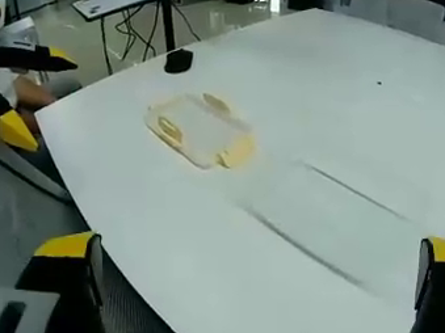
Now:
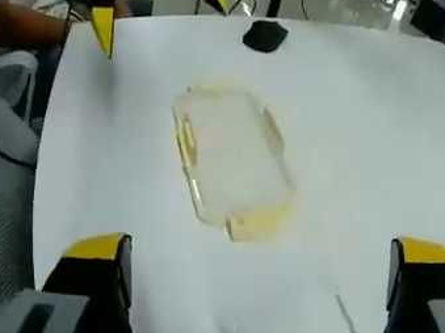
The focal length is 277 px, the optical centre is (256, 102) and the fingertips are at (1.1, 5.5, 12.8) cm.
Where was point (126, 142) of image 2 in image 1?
[126, 154]
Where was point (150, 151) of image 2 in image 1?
[144, 152]
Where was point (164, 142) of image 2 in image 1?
[150, 142]
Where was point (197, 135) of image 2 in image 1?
[175, 124]
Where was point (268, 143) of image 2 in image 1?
[214, 114]
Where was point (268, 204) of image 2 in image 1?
[238, 141]
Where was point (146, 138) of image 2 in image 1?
[136, 147]
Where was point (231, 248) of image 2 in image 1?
[229, 172]
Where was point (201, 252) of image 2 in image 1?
[212, 182]
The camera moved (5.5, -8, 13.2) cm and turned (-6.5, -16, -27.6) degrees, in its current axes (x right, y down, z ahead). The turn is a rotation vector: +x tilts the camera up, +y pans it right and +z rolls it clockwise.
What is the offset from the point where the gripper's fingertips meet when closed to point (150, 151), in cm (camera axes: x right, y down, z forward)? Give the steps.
Same point in image 1: (144, 152)
Lens distortion: small
Without the rotation = (144, 152) rotated by (6.5, 16, 27.6) degrees = (222, 83)
Parallax in x = 222 - 150 = 72 px
Pixels from centre = 222 - 256 = -34 px
Depth = (focal length × move right - pixels from centre × move ahead) / parallax = (277 × 5.5 - (-34) × 13.2) / 72 = (1523.5 - (-448.8)) / 72 = 1972.3 / 72 = 27.4 cm
Right of the camera ≈ -11.2 cm
Down from the camera ≈ 5.2 cm
Offset = (right, down, depth) - fingertips = (-11.2, 5.2, 27.4) - (1.1, 5.5, 12.8) = (-12.3, -0.3, 14.6) cm
Would closing now pinch that exact spot? no
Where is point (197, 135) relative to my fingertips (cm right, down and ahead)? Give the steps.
Same point in image 1: (175, 124)
Lens distortion: small
Without the rotation = (175, 124) rotated by (6.5, 16, 27.6) degrees = (258, 73)
Parallax in y = 73 - 135 = -62 px
Pixels from centre = 73 - 102 = -29 px
Depth = (focal length × move down - pixels from centre × move ahead) / parallax = (277 × (-8) - (-29) × 13.2) / (-62) = (-2216 - (-382.8)) / (-62) = -1833.2 / (-62) = 29.6 cm
Right of the camera = (x - centre x) × depth / focal length = (197 - 256) × 29.6 / 277 = -6.3 cm
Down from the camera = (y - centre y) × depth / focal length = (135 - 102) × 29.6 / 277 = 3.5 cm
Offset = (right, down, depth) - fingertips = (-6.3, 3.5, 29.6) - (1.1, 5.5, 12.8) = (-7.4, -2.0, 16.8) cm
Would closing now pinch that exact spot? no
